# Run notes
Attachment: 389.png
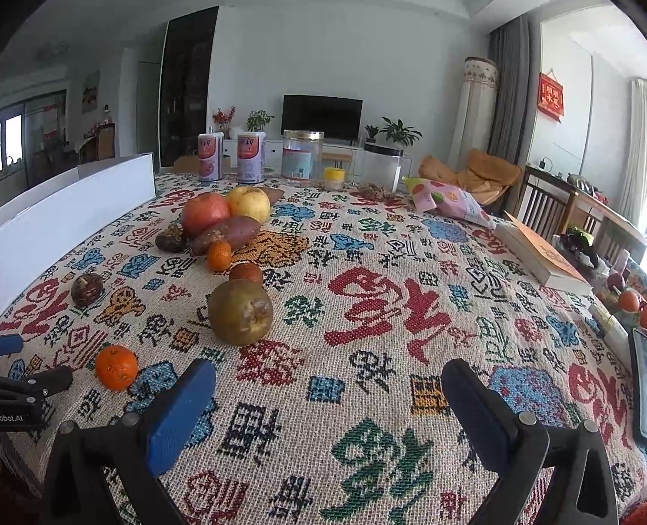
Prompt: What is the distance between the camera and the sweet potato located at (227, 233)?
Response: 285 mm

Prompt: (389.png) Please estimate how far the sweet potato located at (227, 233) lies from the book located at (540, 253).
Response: 465 mm

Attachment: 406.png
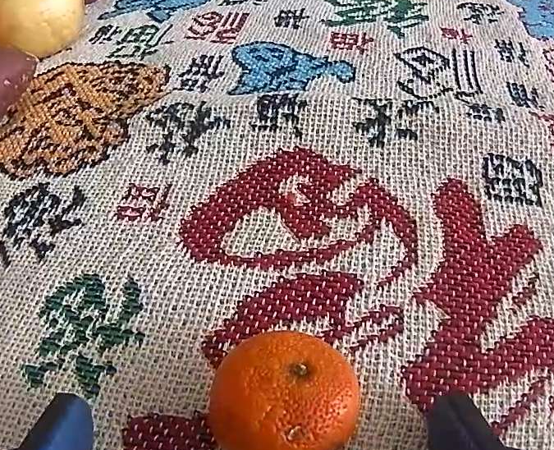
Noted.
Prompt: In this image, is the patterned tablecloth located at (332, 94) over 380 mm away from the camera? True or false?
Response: False

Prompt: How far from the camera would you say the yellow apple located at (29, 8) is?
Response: 228 mm

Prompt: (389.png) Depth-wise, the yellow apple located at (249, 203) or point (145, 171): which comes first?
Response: The yellow apple located at (249, 203)

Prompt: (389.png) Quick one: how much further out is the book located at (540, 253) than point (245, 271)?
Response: 102 mm

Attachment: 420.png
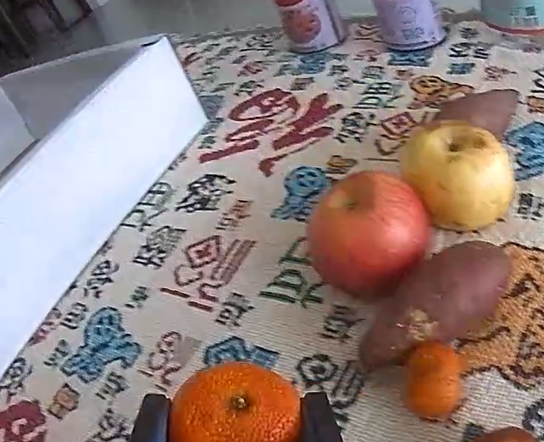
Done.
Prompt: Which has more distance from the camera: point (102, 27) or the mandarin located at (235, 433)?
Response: Point (102, 27)

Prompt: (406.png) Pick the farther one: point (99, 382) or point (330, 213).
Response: Point (330, 213)

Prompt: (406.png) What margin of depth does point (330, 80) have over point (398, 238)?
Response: 64 mm

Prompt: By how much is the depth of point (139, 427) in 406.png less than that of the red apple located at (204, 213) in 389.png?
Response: 183 mm

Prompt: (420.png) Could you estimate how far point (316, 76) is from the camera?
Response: 503 mm

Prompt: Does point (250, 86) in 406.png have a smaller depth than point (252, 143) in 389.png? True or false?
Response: True

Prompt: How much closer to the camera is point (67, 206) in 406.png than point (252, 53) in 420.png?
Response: 441 mm

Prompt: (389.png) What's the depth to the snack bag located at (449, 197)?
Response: 497 mm

